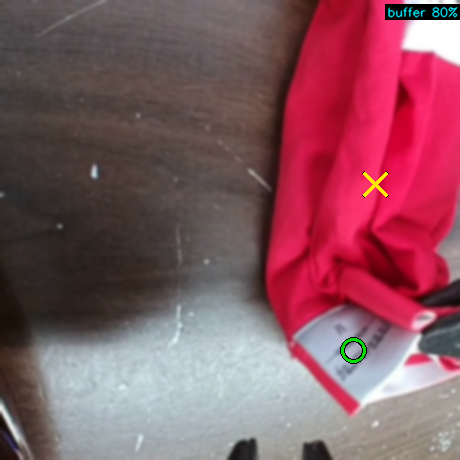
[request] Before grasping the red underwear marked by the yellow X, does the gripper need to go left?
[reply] no
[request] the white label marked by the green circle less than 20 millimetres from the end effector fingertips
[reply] no
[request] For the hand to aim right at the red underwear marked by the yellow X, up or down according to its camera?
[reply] up
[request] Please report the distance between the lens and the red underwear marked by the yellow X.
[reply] around 126 millimetres
